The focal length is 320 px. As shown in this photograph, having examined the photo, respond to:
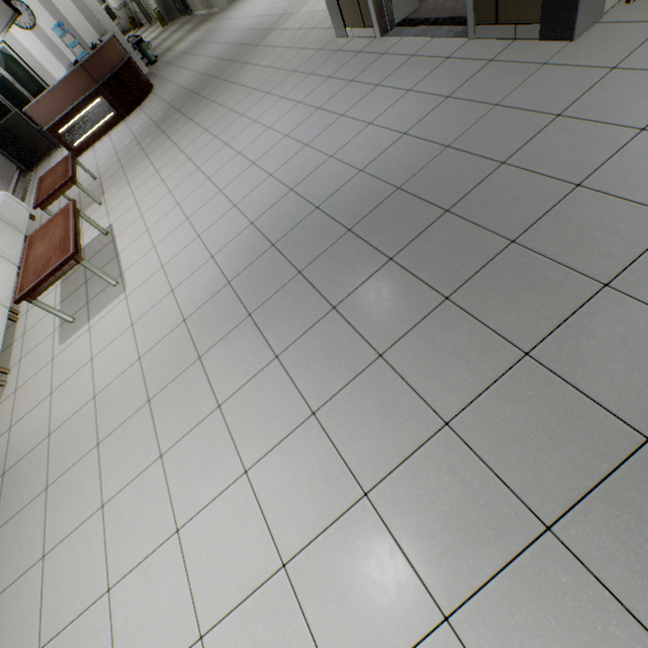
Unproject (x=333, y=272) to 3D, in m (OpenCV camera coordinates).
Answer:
(0.07, -0.37, 2.33)

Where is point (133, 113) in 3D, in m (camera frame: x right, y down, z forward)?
(-4.71, -5.18, 7.99)

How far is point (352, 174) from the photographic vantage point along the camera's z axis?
2.84 metres

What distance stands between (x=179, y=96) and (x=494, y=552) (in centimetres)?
886

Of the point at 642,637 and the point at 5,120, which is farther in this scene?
the point at 5,120

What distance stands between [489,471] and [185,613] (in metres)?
1.59

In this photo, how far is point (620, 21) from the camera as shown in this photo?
7.90 feet

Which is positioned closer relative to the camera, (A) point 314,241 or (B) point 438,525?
(B) point 438,525

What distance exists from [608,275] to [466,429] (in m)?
1.01

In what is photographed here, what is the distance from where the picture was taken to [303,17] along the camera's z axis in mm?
6008

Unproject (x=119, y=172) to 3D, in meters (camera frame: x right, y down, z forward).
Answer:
(-3.70, -2.75, 5.88)

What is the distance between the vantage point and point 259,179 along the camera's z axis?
351 cm

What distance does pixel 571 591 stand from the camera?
110cm

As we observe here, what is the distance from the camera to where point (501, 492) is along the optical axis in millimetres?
1306

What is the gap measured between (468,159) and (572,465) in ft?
6.72

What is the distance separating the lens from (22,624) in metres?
1.93

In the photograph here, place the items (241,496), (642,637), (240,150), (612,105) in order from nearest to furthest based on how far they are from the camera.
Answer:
(642,637), (241,496), (612,105), (240,150)

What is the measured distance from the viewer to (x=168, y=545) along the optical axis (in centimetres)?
179

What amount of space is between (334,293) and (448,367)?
0.91 meters

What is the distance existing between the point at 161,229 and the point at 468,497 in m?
4.08

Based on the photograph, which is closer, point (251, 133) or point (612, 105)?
point (612, 105)

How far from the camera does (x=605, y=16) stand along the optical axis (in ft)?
8.21

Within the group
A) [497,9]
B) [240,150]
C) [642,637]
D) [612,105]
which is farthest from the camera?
[240,150]
